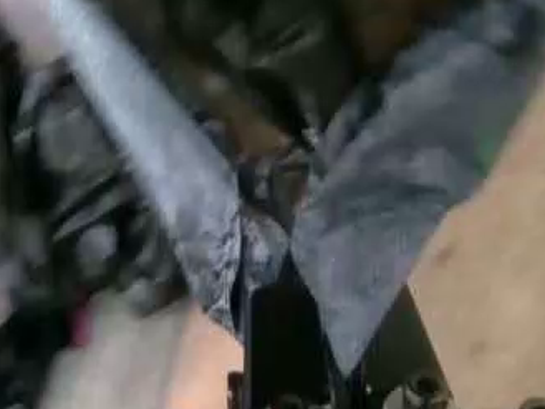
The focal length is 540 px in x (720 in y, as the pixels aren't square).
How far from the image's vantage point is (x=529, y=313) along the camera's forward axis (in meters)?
0.47

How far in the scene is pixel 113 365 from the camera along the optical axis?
0.82 meters

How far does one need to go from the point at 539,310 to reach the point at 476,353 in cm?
5.9

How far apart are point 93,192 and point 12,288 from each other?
0.587 feet

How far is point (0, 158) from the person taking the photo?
2.828 feet

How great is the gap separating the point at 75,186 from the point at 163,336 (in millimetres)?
229

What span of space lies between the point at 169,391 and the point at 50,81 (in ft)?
1.37

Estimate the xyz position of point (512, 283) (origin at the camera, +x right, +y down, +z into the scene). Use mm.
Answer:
(216, 54, 484)

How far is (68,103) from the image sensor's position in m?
0.83

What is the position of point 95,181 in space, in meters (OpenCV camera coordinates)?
(-0.273, -0.026, 0.819)

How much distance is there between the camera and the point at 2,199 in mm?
854

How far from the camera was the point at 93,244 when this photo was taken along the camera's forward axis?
82.2cm

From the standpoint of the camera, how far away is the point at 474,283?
19.91 inches

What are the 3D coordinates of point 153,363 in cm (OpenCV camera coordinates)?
(-17.4, 17.4, 76.3)

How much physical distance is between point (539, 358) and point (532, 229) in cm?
9.3

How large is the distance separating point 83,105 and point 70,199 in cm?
11.2

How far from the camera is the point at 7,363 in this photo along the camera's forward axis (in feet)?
2.91

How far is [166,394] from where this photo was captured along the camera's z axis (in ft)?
2.37
